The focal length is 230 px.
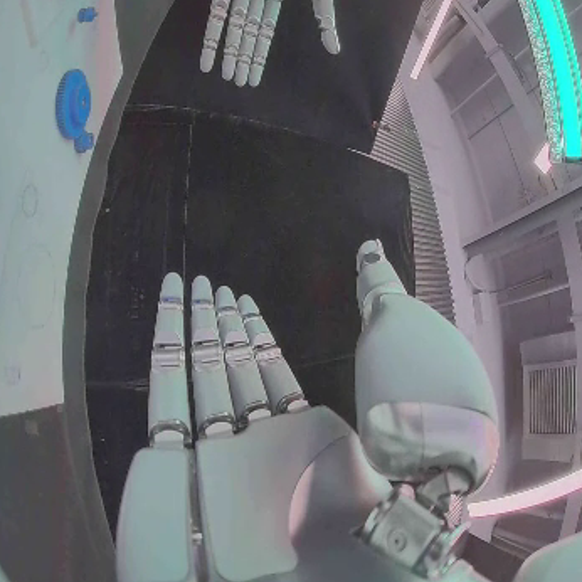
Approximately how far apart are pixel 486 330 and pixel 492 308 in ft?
0.82

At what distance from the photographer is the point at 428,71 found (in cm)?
206.2

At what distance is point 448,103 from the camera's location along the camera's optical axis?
209.4 cm

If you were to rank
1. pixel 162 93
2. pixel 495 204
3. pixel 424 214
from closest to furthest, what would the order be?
pixel 162 93 → pixel 424 214 → pixel 495 204

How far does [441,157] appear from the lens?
1.69 meters

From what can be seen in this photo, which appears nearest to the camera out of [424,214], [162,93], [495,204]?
[162,93]

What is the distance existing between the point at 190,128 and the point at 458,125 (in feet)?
9.93

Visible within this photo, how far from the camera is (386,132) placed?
4.593ft

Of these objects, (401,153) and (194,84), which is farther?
(401,153)

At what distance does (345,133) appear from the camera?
1187mm

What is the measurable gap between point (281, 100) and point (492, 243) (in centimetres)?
197.1

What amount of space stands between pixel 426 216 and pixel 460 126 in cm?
179.7

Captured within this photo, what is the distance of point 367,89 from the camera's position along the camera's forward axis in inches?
38.88

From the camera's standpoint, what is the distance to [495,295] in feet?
5.89

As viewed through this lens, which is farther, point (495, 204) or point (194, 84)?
point (495, 204)

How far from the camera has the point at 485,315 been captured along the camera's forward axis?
1.61 m

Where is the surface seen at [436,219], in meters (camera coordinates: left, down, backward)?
(-1.096, -0.429, -1.462)

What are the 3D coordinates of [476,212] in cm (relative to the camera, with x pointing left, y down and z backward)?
(-192.2, -64.0, -180.4)

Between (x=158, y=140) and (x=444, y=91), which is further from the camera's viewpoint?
(x=444, y=91)

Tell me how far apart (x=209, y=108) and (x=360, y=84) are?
2.524 ft

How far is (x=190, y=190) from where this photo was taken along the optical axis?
0.76m

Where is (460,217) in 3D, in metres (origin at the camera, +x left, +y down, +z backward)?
(-1.515, -0.520, -1.645)

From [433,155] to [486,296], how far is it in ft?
3.97
